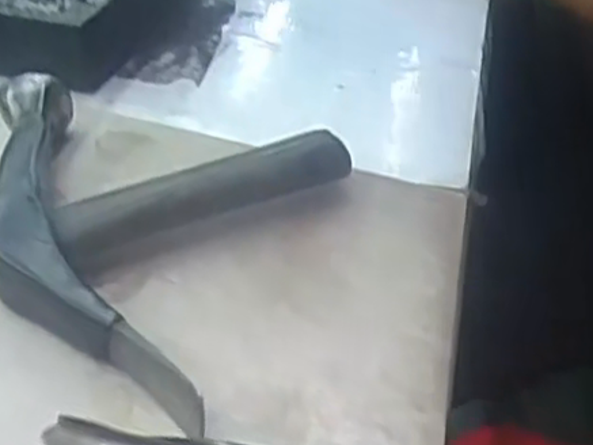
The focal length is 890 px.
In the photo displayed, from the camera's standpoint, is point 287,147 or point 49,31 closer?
point 287,147

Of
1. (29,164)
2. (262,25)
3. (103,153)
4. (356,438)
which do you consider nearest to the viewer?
(356,438)

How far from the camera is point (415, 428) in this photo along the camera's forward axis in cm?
27.0

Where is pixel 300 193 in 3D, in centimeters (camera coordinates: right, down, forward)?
(0.2, -1.1, 33.3)

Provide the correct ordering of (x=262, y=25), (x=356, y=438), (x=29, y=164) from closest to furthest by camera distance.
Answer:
(x=356, y=438)
(x=29, y=164)
(x=262, y=25)

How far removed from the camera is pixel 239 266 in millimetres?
319

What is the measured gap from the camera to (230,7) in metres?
0.454

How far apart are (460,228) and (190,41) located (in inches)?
6.77

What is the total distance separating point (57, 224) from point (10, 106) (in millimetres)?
74

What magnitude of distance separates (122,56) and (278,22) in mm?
84

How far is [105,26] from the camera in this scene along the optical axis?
391 mm

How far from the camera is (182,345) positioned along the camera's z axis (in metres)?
0.291

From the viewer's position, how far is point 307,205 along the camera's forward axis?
13.13 inches

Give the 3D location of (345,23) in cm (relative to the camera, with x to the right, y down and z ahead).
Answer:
(2.4, -9.9, 43.9)

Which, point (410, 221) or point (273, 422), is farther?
point (410, 221)

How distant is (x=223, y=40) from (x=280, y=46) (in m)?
0.029

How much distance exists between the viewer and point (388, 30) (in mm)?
434

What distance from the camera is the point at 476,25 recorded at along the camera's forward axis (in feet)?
1.501

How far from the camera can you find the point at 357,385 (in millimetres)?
282

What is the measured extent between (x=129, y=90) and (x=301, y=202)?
112 mm

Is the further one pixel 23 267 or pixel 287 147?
pixel 287 147

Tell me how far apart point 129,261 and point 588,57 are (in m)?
0.451

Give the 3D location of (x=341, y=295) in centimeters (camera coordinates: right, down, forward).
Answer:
(1.6, 2.5, 31.4)
